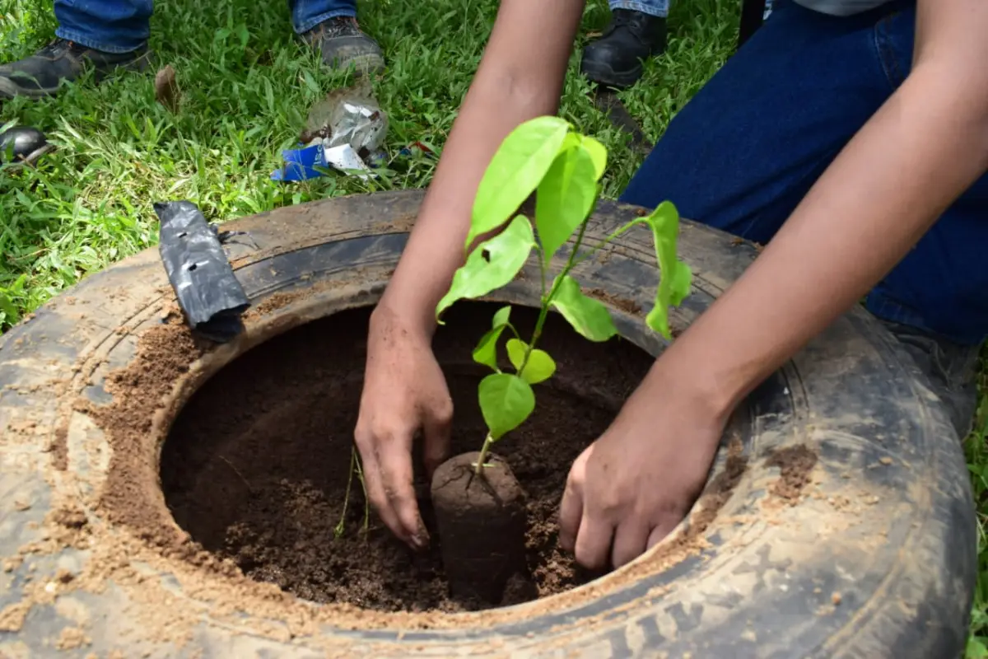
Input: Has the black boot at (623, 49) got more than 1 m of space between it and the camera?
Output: yes
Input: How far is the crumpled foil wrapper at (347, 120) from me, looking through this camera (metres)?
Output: 1.872 m
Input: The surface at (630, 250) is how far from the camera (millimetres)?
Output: 1214 mm
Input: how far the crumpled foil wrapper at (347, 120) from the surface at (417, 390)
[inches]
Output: 31.7 in
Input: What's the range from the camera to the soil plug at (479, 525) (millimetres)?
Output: 1108 mm
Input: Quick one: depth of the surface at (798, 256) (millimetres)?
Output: 1041 mm
